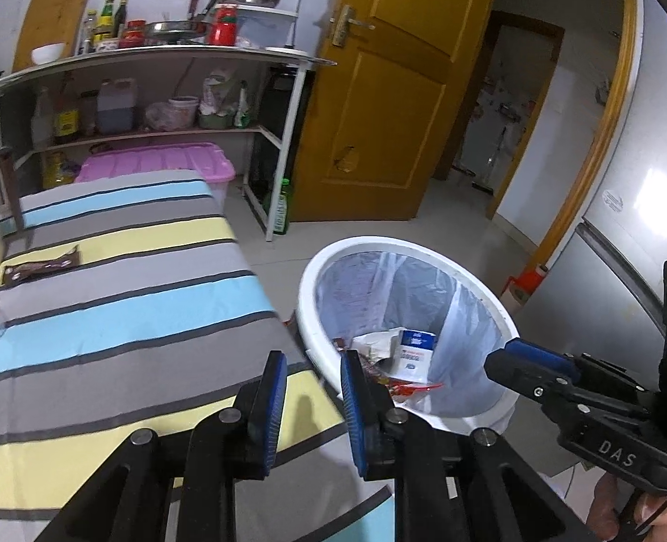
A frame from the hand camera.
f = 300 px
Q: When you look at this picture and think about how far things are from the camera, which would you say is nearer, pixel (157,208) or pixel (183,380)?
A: pixel (183,380)
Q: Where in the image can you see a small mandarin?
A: small mandarin not visible
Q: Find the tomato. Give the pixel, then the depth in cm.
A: tomato not visible
